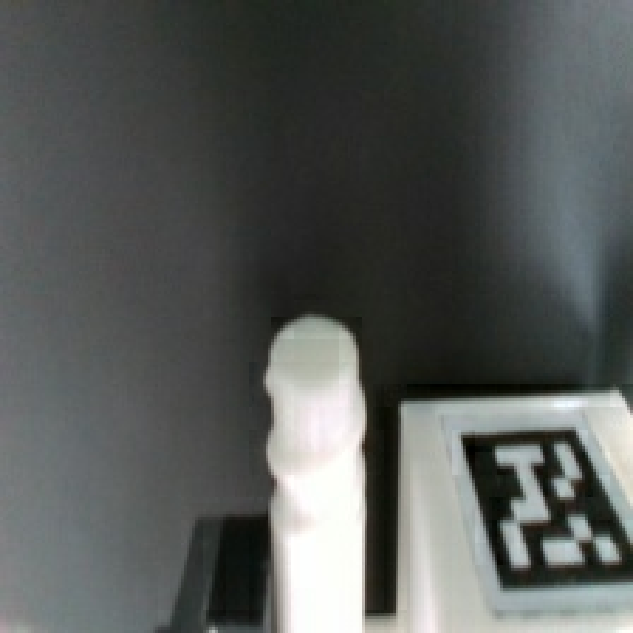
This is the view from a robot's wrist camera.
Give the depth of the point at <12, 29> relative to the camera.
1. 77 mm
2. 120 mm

1

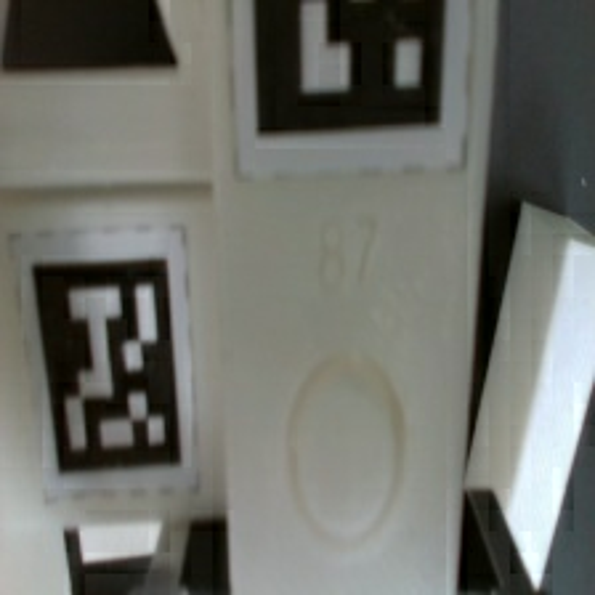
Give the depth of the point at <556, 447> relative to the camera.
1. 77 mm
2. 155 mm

2

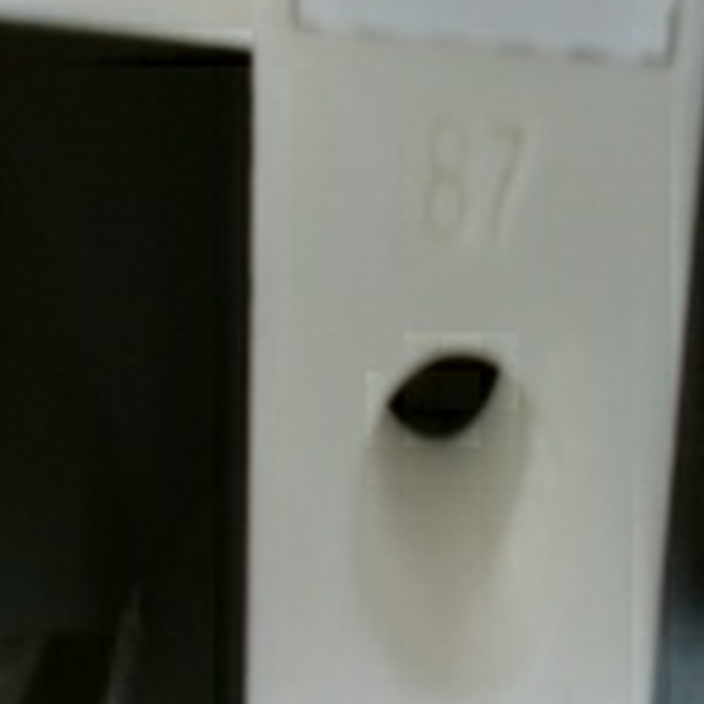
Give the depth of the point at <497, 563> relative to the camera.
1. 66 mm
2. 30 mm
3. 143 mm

1

